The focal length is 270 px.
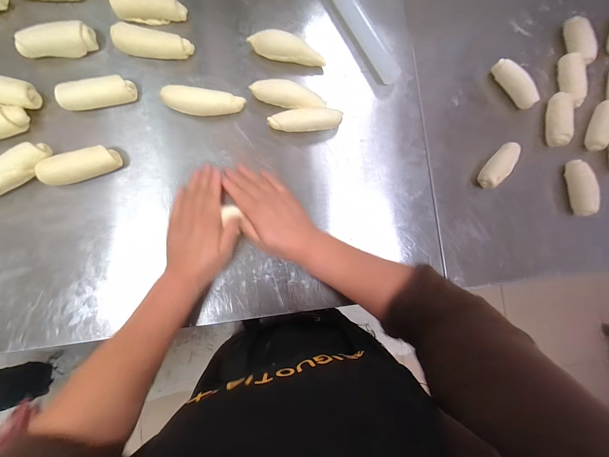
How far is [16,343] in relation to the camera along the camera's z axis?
34.4 cm

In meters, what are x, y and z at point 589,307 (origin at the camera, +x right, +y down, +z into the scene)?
(0.350, 0.097, 0.332)

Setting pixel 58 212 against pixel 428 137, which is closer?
pixel 58 212

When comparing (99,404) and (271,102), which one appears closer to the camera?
(99,404)

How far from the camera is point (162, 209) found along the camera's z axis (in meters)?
0.382

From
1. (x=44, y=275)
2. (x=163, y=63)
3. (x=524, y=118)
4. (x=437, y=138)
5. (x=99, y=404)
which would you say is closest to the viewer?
(x=99, y=404)

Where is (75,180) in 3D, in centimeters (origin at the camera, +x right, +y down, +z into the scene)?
(-30.4, -6.3, 35.9)

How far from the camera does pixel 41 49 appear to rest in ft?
1.183

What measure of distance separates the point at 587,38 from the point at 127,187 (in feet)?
2.608

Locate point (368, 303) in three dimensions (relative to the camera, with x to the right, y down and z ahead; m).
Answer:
(0.079, 0.094, 0.337)

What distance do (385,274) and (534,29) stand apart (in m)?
0.562

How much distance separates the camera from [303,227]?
0.362 meters

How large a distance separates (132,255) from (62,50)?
0.967ft

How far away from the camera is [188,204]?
36.5 cm

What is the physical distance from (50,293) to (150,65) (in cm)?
34.3

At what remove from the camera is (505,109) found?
0.480 metres

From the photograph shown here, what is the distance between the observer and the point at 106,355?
0.264 meters

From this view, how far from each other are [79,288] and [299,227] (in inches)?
11.92

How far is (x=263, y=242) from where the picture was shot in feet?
1.177

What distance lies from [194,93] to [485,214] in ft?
1.633

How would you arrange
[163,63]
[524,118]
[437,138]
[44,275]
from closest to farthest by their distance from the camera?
[44,275], [163,63], [437,138], [524,118]

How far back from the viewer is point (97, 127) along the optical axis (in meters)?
0.382

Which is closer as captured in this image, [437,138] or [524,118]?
[437,138]
